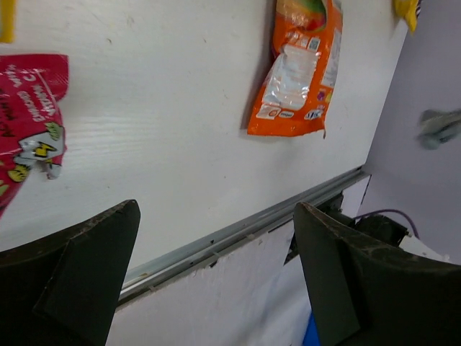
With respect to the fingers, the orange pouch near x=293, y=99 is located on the right.
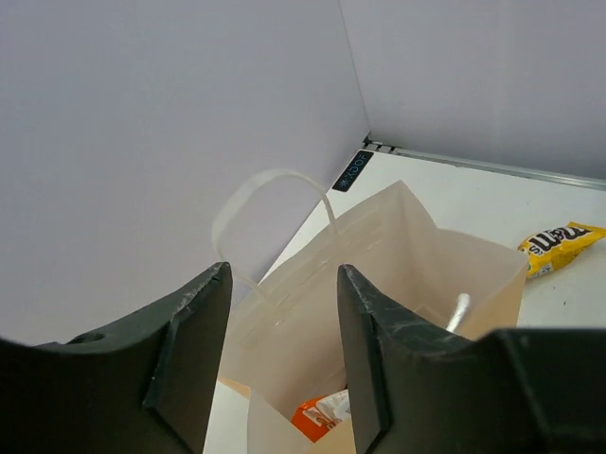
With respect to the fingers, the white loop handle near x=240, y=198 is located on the left.
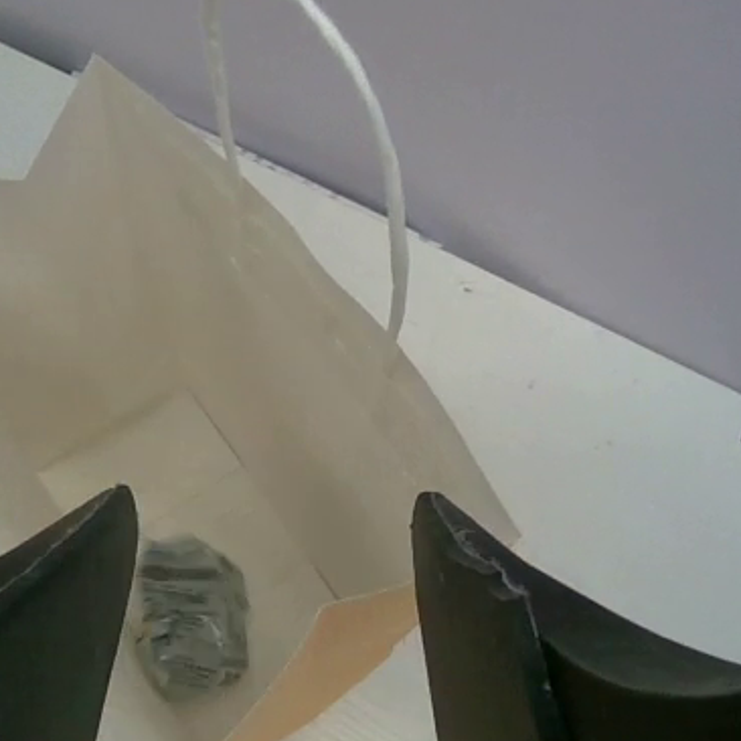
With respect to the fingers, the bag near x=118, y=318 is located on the left.
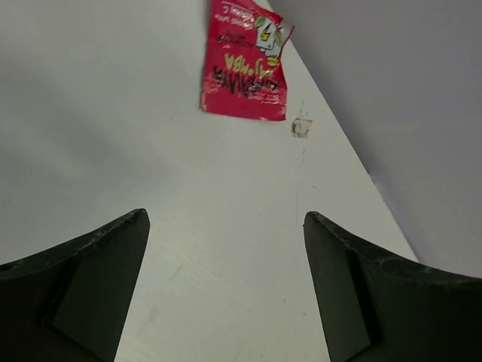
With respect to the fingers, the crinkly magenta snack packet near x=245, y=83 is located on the right.
